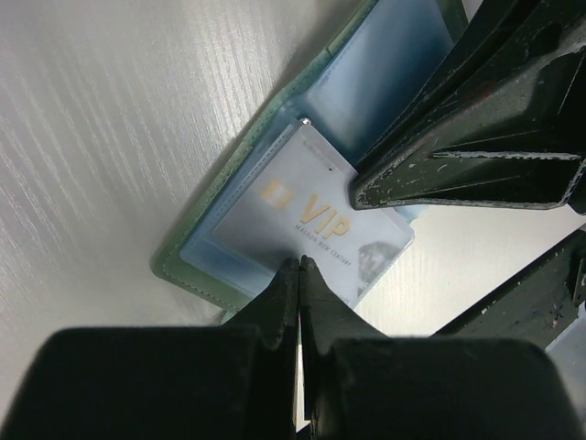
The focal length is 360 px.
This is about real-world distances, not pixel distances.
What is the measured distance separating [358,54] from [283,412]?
4.74 inches

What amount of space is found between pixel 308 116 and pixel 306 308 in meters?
0.073

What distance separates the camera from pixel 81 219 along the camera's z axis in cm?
11.1

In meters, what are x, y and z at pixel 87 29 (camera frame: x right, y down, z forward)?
(-0.058, -0.052, 0.097)

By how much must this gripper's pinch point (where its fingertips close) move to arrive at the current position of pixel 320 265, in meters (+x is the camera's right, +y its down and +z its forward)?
(0.009, 0.000, 0.007)

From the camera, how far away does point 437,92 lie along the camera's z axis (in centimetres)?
12.6

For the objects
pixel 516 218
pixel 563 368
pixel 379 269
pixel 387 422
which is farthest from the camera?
pixel 563 368

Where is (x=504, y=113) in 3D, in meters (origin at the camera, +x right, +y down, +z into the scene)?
(0.070, -0.036, 0.120)

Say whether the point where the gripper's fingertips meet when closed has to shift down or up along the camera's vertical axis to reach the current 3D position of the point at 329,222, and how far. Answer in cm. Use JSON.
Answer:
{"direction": "up", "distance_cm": 1.8}

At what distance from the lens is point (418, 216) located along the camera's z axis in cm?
19.2

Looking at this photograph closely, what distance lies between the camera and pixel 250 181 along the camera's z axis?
0.129 metres

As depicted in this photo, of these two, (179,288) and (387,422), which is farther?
(179,288)

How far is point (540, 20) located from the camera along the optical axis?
0.101 metres

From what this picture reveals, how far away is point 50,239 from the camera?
10.8 centimetres

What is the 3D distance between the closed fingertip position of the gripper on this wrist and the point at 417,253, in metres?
0.089

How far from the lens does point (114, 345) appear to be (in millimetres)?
33

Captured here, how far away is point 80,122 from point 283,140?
0.063 metres

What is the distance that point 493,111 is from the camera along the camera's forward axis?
118 mm

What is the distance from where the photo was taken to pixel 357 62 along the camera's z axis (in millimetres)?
133

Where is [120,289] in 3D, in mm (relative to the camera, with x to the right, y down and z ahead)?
(-62, 24, 124)

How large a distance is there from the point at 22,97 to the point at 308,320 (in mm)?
95

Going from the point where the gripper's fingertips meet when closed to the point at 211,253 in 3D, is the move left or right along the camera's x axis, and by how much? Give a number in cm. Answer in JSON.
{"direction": "left", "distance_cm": 3.3}

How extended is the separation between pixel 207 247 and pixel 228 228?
10 millimetres

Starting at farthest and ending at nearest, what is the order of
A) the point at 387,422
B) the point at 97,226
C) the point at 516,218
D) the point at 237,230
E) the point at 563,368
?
the point at 563,368 → the point at 516,218 → the point at 237,230 → the point at 97,226 → the point at 387,422

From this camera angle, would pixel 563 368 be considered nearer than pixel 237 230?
No

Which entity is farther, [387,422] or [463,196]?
[463,196]
